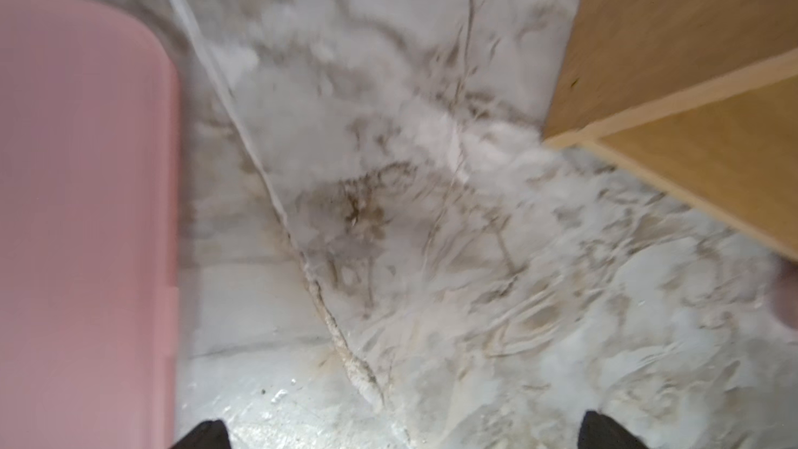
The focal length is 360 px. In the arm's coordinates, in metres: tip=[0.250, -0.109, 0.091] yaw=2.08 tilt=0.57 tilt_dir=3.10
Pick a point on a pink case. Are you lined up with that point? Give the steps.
Pink case: at (41, 112)
Where the gripper would land: (350, 346)
Offset right in the image ≈ -0.117 m
Offset up in the image ≈ 0.093 m
Image right, in the arm's axes = (cos(yaw), sin(yaw)) = (cos(2.08), sin(2.08)) = (-0.487, 0.873)
Image up, in the arm's axes = (-sin(yaw), cos(yaw)) = (-0.873, -0.487)
Move = offset right × image right + offset up × image up = -0.117 × (-0.487, 0.873) + 0.093 × (-0.873, -0.487) = (-0.024, -0.147) m
Target = tip + move = (0.250, -0.109) + (-0.024, -0.147) = (0.226, -0.256) m
Length of the move = √((-0.024)² + (-0.147)²) = 0.149 m
Lined up (within 0.02 m)? 0.149 ≥ 0.02, so no
